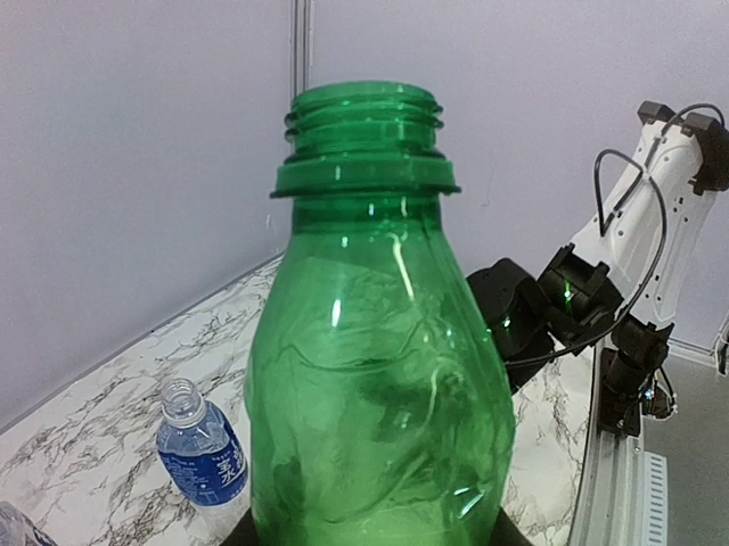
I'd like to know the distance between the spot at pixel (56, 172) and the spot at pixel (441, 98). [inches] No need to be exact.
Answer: 27
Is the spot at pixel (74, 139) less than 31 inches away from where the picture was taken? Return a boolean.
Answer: True
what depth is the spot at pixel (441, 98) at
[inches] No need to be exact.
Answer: 27
